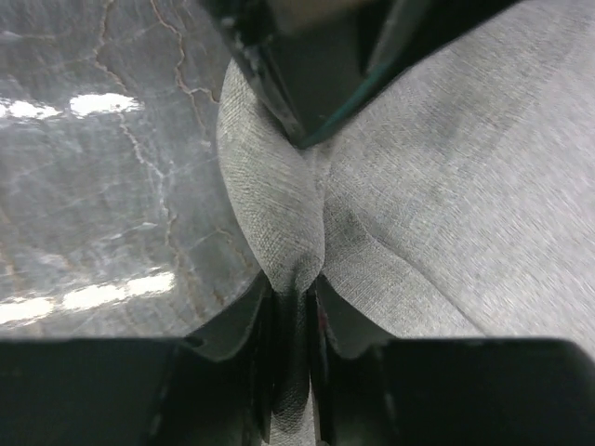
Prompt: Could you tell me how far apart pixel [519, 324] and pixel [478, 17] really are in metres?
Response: approx. 0.163 m

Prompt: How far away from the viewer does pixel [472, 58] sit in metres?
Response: approx. 0.157 m

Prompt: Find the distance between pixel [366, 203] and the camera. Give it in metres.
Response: approx. 0.156 m

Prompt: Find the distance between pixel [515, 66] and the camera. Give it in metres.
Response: approx. 0.162 m

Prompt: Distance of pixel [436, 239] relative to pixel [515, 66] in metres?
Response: approx. 0.085 m

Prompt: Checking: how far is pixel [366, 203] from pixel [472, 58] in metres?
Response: approx. 0.079 m

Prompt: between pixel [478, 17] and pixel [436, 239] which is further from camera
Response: pixel [436, 239]

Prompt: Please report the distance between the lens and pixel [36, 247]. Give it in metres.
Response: approx. 0.133 m

